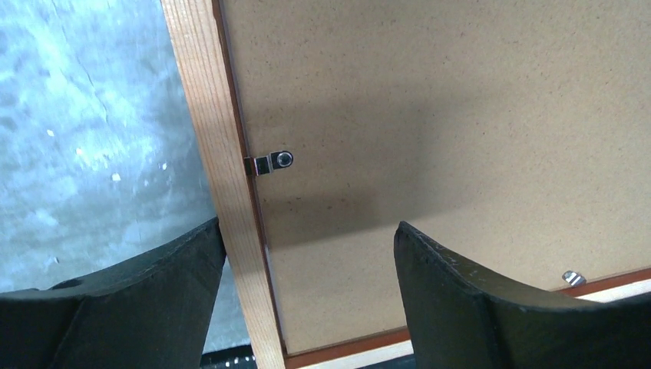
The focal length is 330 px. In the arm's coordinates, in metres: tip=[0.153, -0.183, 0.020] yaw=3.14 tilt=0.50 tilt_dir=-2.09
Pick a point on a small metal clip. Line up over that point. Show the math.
Small metal clip: at (261, 165)
Going straight down, the gripper lands at: (307, 216)
Gap right in the image ≈ -0.019 m
Gap up in the image ≈ 0.027 m
Image right, in the arm's axes = (cos(yaw), sin(yaw)) = (cos(3.14), sin(3.14)) = (-1.000, 0.002)
Image up, in the arm's axes = (-sin(yaw), cos(yaw)) = (-0.002, -1.000)
Move = gap right * image right + gap up * image up = -0.019 * (-1.000, 0.002) + 0.027 * (-0.002, -1.000) = (0.019, -0.027) m
New position = tip + move = (0.153, -0.183) + (0.019, -0.027) = (0.172, -0.210) m
Distance to move = sqrt(0.019^2 + (-0.027)^2) = 0.033 m
Lined up to begin with (within 0.02 m)? 0.033 >= 0.02, so no
